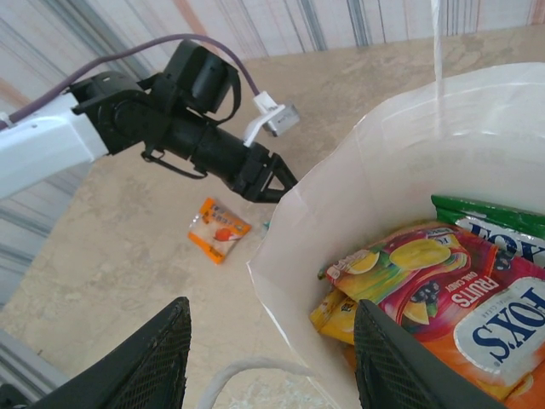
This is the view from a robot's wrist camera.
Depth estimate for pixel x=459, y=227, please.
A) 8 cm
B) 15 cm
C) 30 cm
C)
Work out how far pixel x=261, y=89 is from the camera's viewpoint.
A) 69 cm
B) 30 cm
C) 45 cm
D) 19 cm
A)
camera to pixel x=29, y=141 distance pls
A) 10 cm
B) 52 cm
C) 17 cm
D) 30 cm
D)
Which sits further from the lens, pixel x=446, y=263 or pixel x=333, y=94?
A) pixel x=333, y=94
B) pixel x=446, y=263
A)
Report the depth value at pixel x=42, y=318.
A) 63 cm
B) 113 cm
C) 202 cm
A)
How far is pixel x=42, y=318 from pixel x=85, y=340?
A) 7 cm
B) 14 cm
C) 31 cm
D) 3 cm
B)
